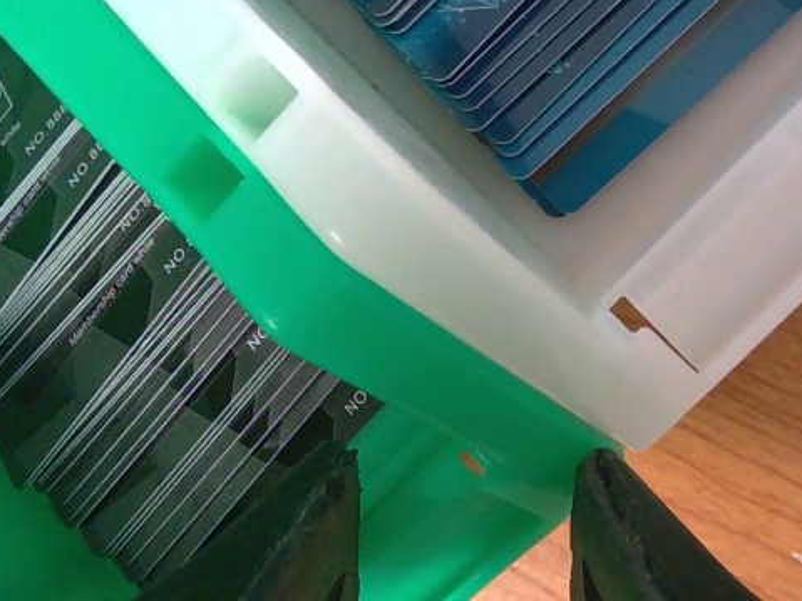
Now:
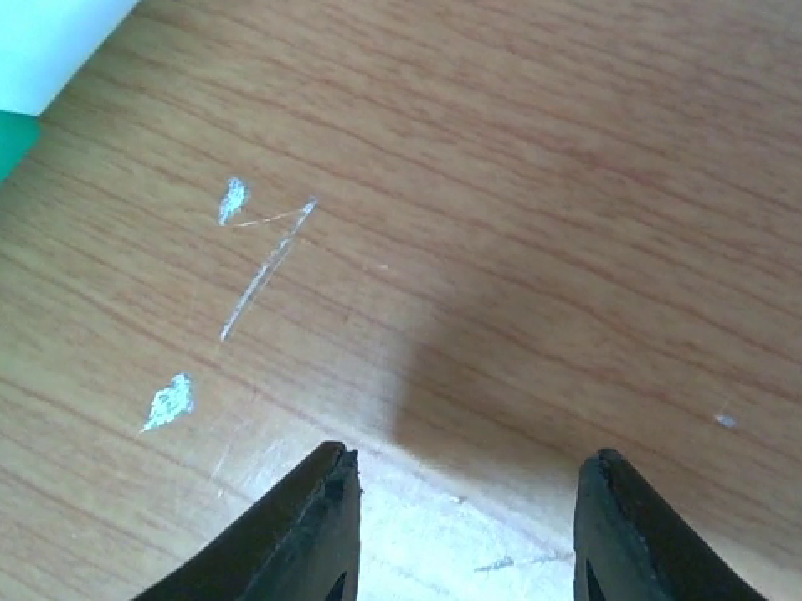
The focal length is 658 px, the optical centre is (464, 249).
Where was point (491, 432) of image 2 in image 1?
hidden
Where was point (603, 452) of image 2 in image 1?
on the gripper
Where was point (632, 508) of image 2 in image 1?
on the gripper
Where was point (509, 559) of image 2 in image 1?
out of view
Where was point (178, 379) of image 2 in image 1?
hidden
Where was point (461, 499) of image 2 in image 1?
out of view
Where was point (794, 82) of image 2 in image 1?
out of view
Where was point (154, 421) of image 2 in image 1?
hidden
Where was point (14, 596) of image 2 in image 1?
out of view
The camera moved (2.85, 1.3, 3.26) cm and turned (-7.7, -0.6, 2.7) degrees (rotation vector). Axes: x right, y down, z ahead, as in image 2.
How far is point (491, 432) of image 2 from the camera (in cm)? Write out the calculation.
Match in image 1: hidden, so can't triangulate
Depth by eye ~ 10.3 cm
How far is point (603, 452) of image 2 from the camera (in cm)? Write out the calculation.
Match in image 1: it moves with the camera, so can't triangulate
Depth by eye ~ 8.7 cm
